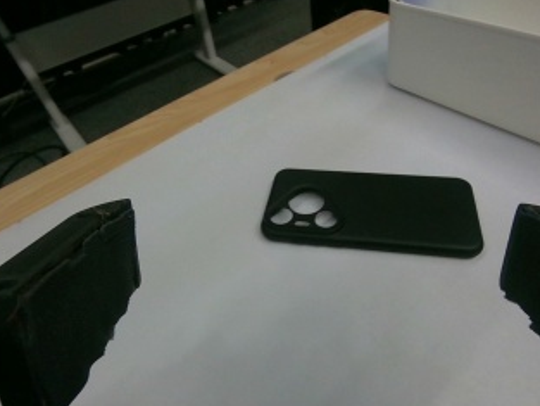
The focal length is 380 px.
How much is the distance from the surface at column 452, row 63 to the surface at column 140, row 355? 36.0 centimetres
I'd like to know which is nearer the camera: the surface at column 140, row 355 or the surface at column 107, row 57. the surface at column 140, row 355
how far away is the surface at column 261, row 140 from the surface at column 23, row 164 146.1 centimetres
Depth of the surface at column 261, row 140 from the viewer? 38.4 centimetres
